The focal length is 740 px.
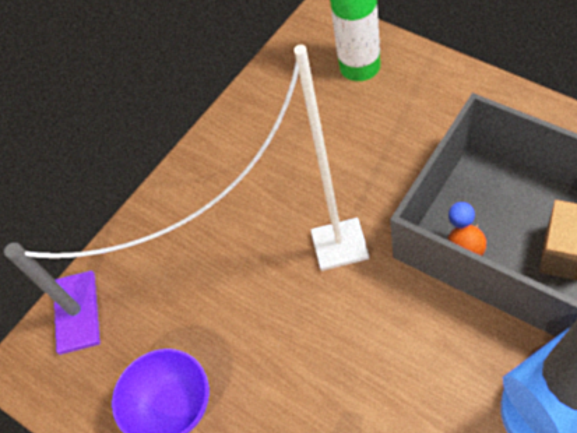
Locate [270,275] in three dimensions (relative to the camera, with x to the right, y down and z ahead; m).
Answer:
(-0.028, 0.093, 1.167)

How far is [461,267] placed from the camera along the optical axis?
1038mm

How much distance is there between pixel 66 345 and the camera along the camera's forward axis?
3.756 ft

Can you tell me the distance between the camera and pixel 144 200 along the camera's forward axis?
1.278 m

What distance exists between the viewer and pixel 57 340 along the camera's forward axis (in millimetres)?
1152

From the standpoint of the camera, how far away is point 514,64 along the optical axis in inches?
96.58

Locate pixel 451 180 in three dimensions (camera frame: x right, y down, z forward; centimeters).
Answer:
(26.9, -5.9, 119.9)

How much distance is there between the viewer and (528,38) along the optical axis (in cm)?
250.2

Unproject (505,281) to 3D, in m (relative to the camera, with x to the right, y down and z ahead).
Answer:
(0.298, 0.089, 0.995)

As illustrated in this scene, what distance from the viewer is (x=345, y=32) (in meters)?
1.240

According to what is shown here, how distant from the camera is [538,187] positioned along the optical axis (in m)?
1.167

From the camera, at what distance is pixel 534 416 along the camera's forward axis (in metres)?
0.877
